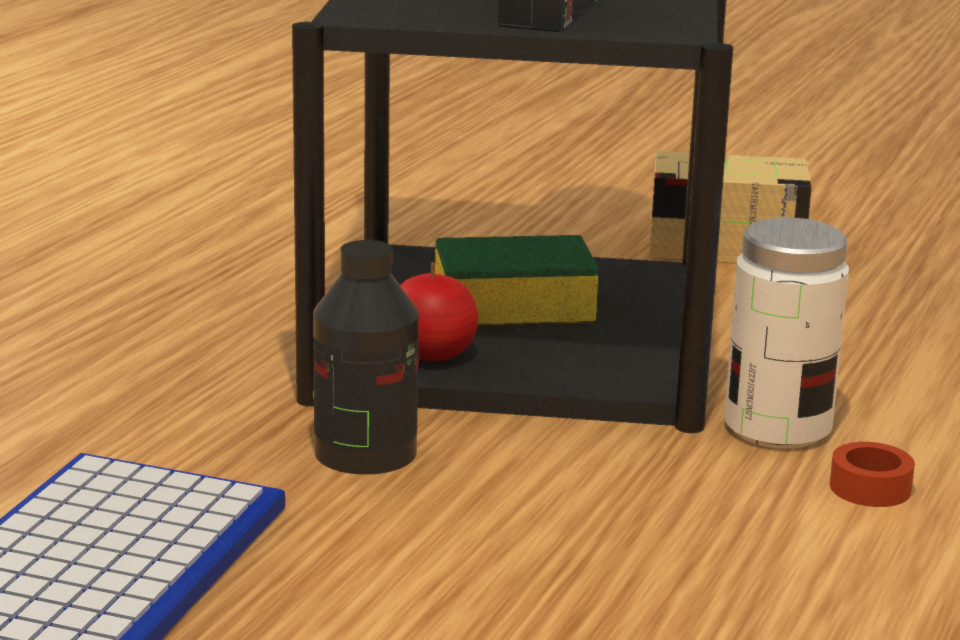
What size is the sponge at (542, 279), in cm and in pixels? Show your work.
True span ~ 9.4 cm
Opposite edges: (460, 281), (597, 278)
Apparent span = sqrt((597 - 460)**2 + (281 - 278)**2) = 137 px
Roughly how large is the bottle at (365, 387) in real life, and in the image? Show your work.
True span ~ 13.7 cm
Opposite edges: (365, 240), (365, 474)
Apparent span = 474 - 240 = 234 px
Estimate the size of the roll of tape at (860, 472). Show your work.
True span ~ 4.6 cm
Opposite edges: (831, 469), (912, 478)
Apparent span = sqrt((912 - 831)**2 + (478 - 469)**2) = 81 px
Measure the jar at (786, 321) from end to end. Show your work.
True span ~ 14.0 cm
Opposite edges: (774, 447), (797, 218)
Apparent span = sqrt((797 - 774)**2 + (447 - 218)**2) = 230 px
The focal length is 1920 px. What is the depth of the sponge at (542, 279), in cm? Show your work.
Distance = focal length * true span / apparent span = 1920 * 9.4 / 137 = 131.7 cm
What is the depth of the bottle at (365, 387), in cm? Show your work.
Distance = focal length * true span / apparent span = 1920 * 13.7 / 234 = 112.4 cm
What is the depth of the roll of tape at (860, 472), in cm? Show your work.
Distance = focal length * true span / apparent span = 1920 * 4.6 / 81 = 109.0 cm
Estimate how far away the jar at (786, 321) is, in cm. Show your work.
Distance = focal length * true span / apparent span = 1920 * 14.0 / 230 = 116.9 cm
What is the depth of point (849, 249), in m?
1.513
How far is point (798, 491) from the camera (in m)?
1.123
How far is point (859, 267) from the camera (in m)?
1.475
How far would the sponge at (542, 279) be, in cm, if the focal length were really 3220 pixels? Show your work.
Distance = focal length * true span / apparent span = 3220 * 9.4 / 137 = 220.9 cm
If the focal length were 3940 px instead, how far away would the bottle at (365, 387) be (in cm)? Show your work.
Distance = focal length * true span / apparent span = 3940 * 13.7 / 234 = 230.7 cm
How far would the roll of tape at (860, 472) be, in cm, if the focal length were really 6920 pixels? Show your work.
Distance = focal length * true span / apparent span = 6920 * 4.6 / 81 = 393.0 cm
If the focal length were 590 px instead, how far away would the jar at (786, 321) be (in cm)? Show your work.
Distance = focal length * true span / apparent span = 590 * 14.0 / 230 = 35.9 cm
